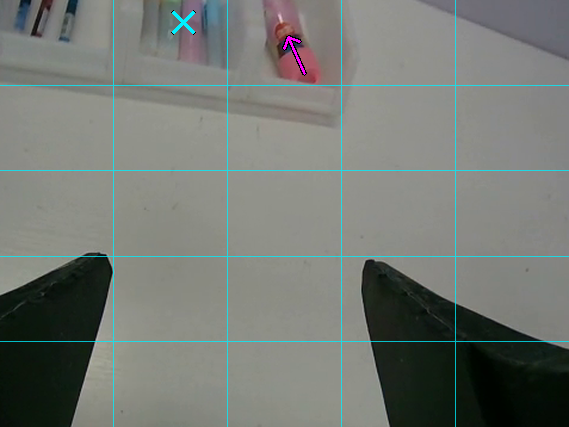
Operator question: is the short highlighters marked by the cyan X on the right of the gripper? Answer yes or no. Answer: No.
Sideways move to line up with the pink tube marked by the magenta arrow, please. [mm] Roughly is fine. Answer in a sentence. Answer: Centering the tool tip on the pink tube marked by the magenta arrow calls for a sideways translation of 43 mm right.
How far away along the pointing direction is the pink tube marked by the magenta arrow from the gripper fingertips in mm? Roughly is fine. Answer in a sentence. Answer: In the pointing direction, the distance still to close between the jaws and the pink tube marked by the magenta arrow is 408 mm.
